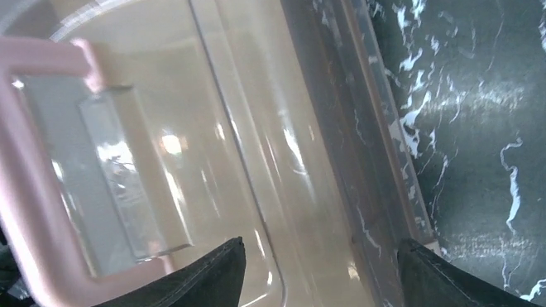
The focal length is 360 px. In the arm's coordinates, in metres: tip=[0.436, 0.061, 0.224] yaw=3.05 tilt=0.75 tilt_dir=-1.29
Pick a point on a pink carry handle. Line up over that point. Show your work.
Pink carry handle: pixel (16, 172)
Where the gripper would land: (389, 180)
Gap right in the image ≈ -0.105 m
Gap up in the image ≈ 0.031 m
Image right, in the arm's axes = (cos(yaw), sin(yaw)) = (cos(3.05), sin(3.05)) = (-0.996, 0.091)
Image up, in the arm's axes = (-sin(yaw), cos(yaw)) = (-0.091, -0.996)
Move = gap right * image right + gap up * image up = -0.105 * (-0.996, 0.091) + 0.031 * (-0.091, -0.996) = (0.102, -0.040) m
New position = tip + move = (0.436, 0.061) + (0.102, -0.040) = (0.538, 0.021) m
Length of the move = sqrt(0.102^2 + (-0.040)^2) = 0.110 m
Lined up already (within 0.02 m)? 0.110 >= 0.02, so no
